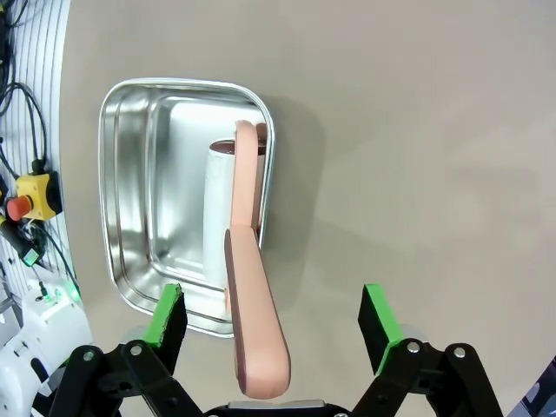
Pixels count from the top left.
<question>What is the distance between the camera and the spot at column 316, row 287?</question>
<answer>Approximately 26.3 cm.</answer>
<question>Find the distance between the spot at column 129, row 367 and the camera.</question>
<answer>8.3 cm or so.</answer>
<question>How far away does the spot at column 183, row 326 sit from the point where this was shot?</question>
<answer>It's roughly 12.5 cm from the lens.</answer>
<question>For the spot at column 253, row 291 and the spot at column 511, row 191, whose distance to the camera is larger?</question>
<answer>The spot at column 511, row 191 is further.</answer>
<question>In terms of depth, which comes first from the camera: the spot at column 141, row 95 or the spot at column 281, row 358?</question>
<answer>The spot at column 281, row 358, it seems.</answer>
<question>Taking depth into account, what's the distance between the spot at column 141, row 95 and the spot at column 253, row 291?</question>
<answer>About 16.4 cm, straight-line.</answer>
